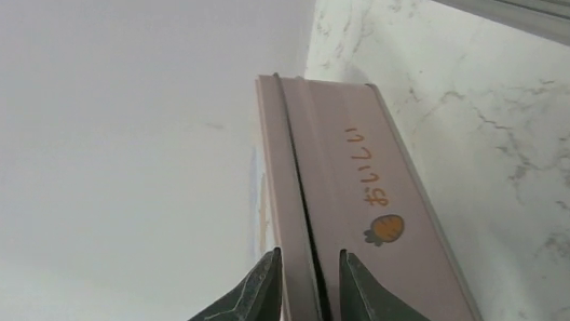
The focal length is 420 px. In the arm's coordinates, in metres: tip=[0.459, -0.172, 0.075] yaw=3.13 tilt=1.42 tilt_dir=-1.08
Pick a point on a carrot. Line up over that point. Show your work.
Carrot: at (388, 228)
Where the gripper would land: (466, 261)
Gap right in the picture ≈ -0.017 m
Gap up in the picture ≈ 0.015 m
Picture right, in the arm's axes = (cos(yaw), sin(yaw)) = (cos(3.13), sin(3.13)) = (-1.000, 0.012)
Picture up, in the arm's axes = (-sin(yaw), cos(yaw)) = (-0.012, -1.000)
Move = gap right × picture right + gap up × picture up = -0.017 × (-1.000, 0.012) + 0.015 × (-0.012, -1.000) = (0.017, -0.015) m
New position = tip + move = (0.459, -0.172) + (0.017, -0.015) = (0.476, -0.187) m
Distance to move = √(0.017² + (-0.015)²) = 0.023 m
Lined up before moving (within 0.02 m)? 0.023 ≥ 0.02, so no
